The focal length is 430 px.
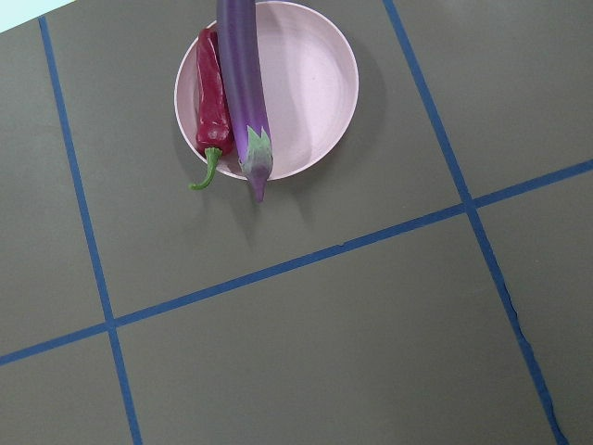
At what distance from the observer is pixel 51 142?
1.703 ft

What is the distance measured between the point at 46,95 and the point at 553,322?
62.0cm

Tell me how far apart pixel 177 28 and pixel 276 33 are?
12.5cm

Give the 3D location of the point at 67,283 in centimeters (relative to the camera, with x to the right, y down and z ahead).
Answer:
(-26.3, 6.7, 49.2)

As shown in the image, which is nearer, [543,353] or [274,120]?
[543,353]

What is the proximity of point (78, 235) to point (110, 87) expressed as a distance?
18.0cm

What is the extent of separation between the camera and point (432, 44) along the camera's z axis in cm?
46.2

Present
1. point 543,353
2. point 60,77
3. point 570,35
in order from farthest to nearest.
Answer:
1. point 60,77
2. point 570,35
3. point 543,353

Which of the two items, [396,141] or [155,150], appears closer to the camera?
[396,141]

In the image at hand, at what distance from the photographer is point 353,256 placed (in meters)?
0.446

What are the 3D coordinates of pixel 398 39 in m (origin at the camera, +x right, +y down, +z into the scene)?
(0.112, -0.202, 0.469)

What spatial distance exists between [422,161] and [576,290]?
191mm

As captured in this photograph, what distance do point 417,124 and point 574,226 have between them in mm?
182

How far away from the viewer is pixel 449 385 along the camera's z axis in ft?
1.366

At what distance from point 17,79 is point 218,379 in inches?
17.60

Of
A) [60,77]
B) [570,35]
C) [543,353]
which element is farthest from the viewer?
[60,77]

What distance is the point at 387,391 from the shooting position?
16.71 inches

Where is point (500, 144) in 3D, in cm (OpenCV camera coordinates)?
(20.8, -8.2, 43.7)

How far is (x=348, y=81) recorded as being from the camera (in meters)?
0.453

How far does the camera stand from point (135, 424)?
460 millimetres

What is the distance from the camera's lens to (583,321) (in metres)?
0.405

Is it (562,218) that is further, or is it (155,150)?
(155,150)

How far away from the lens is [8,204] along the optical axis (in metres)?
0.517
